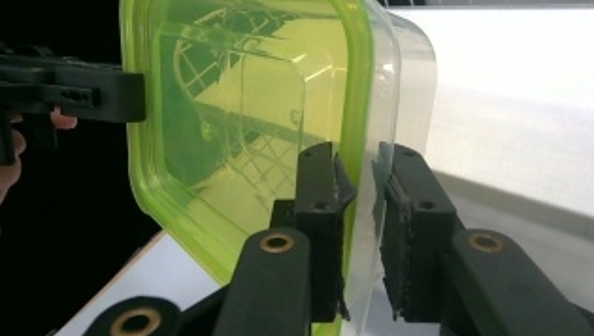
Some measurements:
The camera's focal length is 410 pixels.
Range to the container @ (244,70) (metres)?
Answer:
0.178 m
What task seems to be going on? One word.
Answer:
Gripping
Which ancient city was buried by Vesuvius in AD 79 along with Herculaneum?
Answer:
Pompeii
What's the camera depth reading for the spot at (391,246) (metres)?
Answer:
0.084 m
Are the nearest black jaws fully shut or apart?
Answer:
The nearest black jaws are apart.
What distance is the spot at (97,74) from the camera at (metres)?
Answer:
0.191 m
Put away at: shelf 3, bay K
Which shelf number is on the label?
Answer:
The label says shelf 3.
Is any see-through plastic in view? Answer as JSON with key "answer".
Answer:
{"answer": "yes"}
